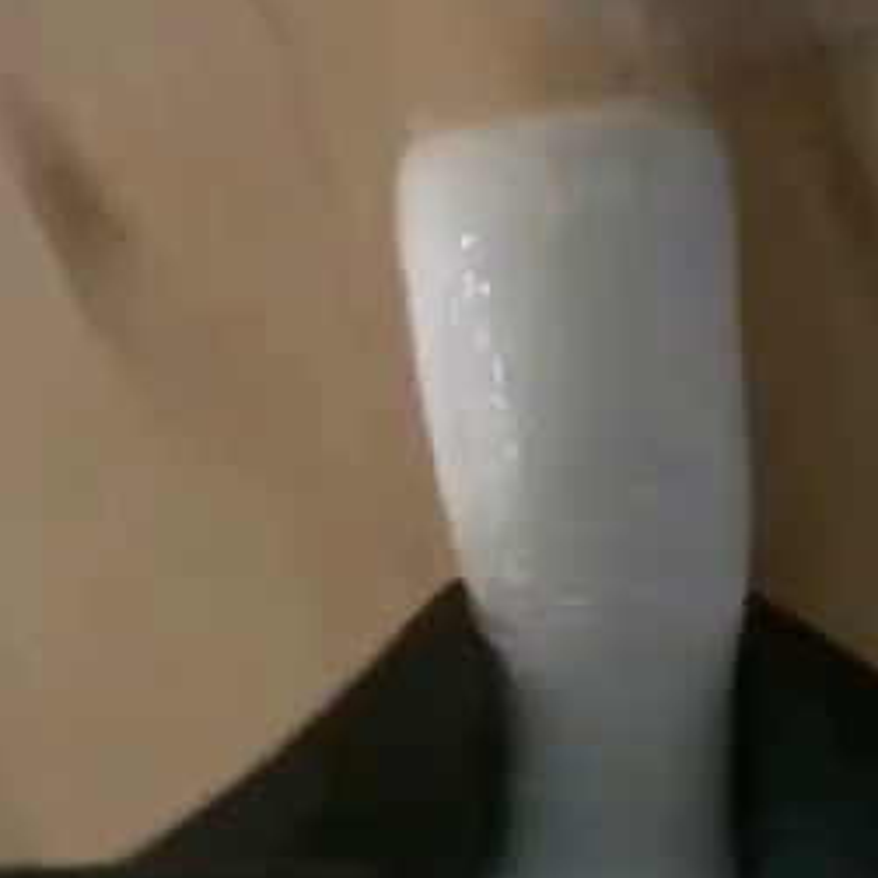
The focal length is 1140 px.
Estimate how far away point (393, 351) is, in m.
0.088
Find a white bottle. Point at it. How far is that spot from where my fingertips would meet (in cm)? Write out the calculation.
Where the fingertips would meet: pixel (604, 632), depth ≈ 11.0 cm
White bottle: pixel (571, 236), depth ≈ 7.9 cm
Forward = object depth - fingertip depth = 7.9 - 11.0 = -3.1 cm
Right of the fingertips ≈ -0.5 cm
Down from the fingertips ≈ -3.3 cm
Total distance = √(forward² + right² + down²) = √((-3.1)² + (-0.5)² + (-3.3)²) = 4.6 cm
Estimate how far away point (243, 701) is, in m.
0.096
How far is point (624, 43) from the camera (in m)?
0.080
